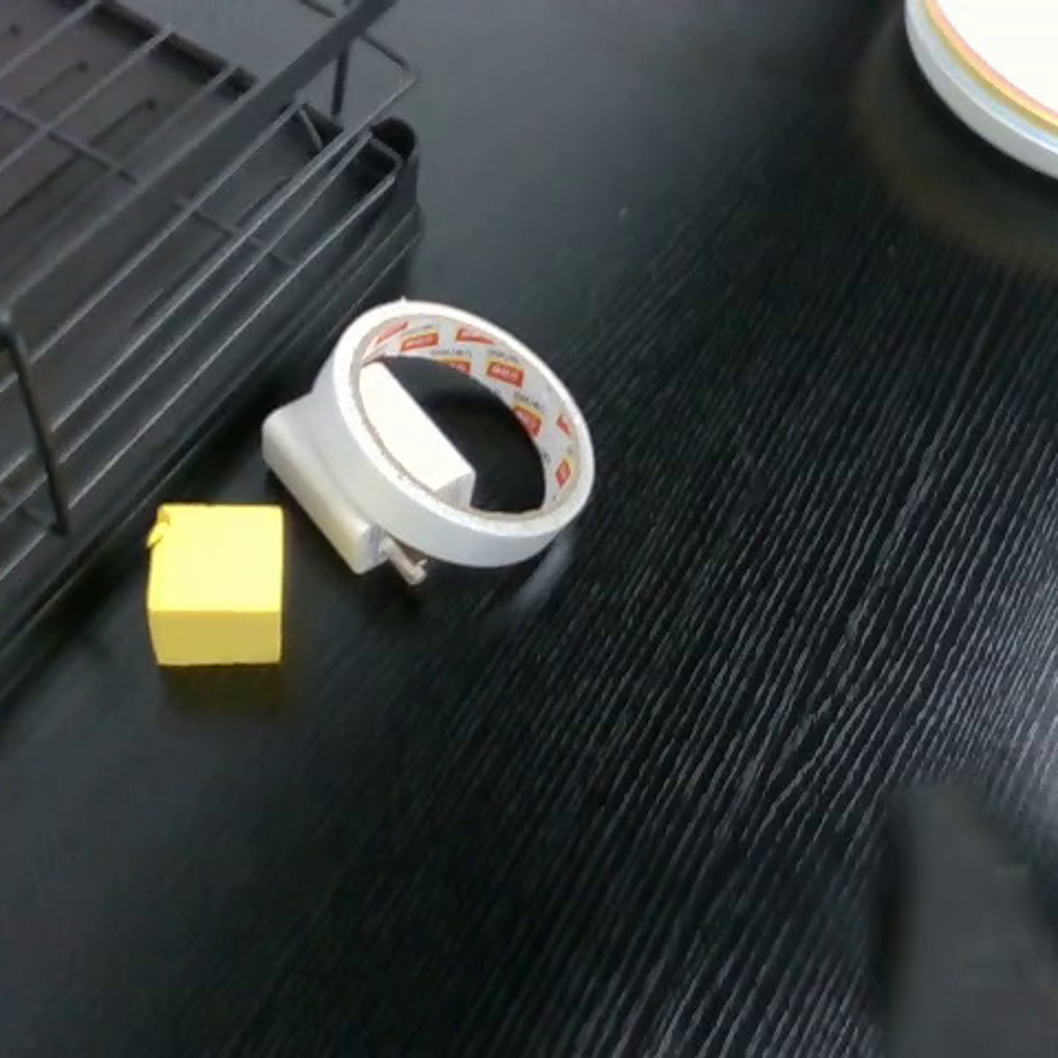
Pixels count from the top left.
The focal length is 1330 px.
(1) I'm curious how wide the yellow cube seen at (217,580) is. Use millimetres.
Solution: about 37mm
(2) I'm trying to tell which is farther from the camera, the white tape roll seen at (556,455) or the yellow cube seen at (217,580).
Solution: the white tape roll
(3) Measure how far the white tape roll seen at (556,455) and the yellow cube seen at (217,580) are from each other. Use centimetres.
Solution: about 12.6cm
